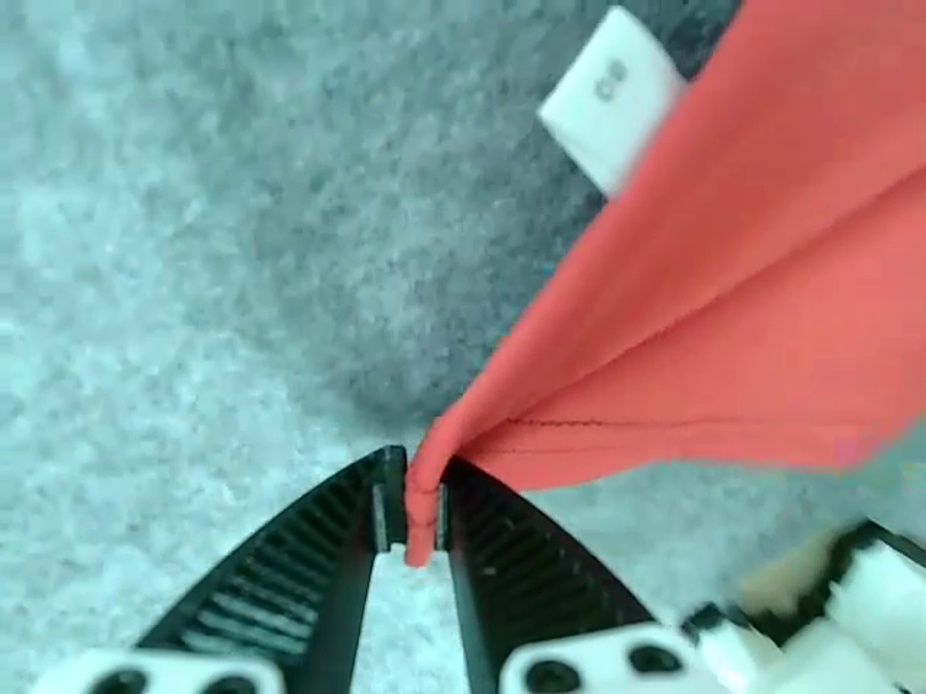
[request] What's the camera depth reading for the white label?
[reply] Close to 9.7 centimetres.
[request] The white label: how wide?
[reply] It's about 1.6 centimetres across.
